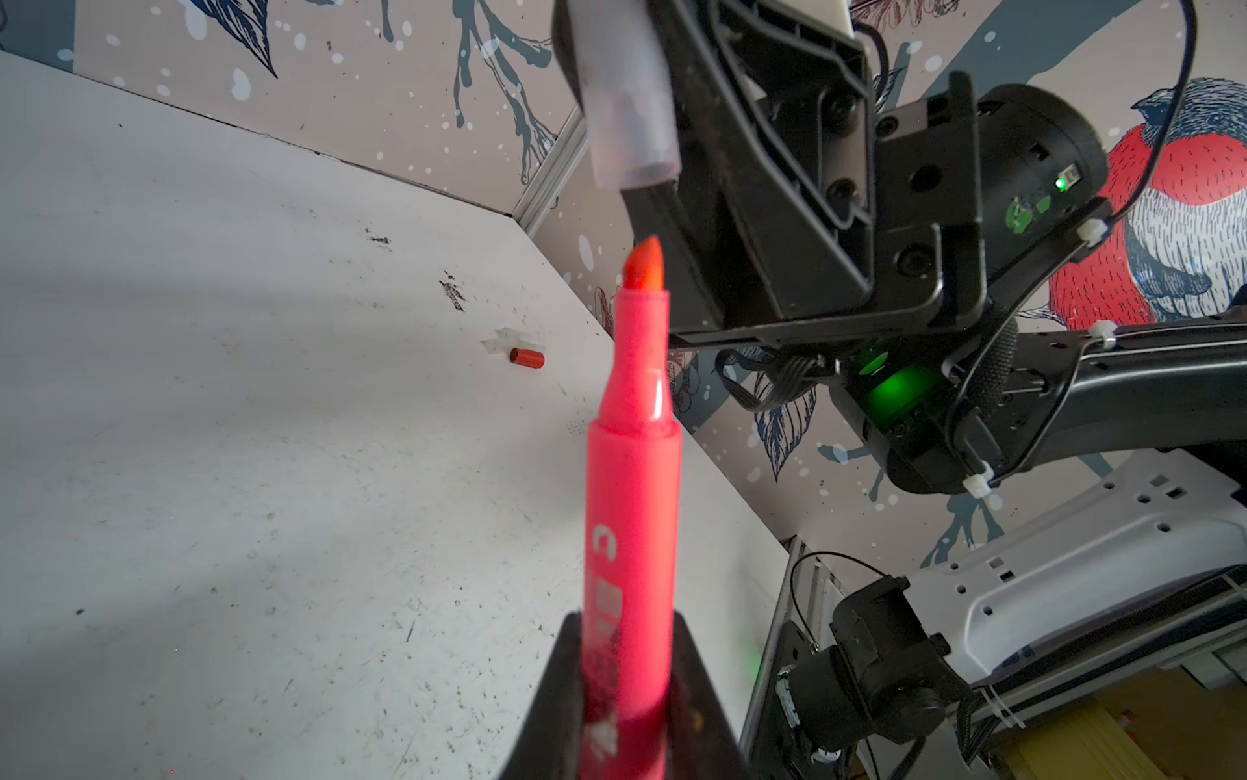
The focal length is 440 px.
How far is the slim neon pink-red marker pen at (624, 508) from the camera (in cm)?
6.3
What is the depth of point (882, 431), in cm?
20.5
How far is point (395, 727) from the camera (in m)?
0.213
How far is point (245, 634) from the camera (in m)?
0.200
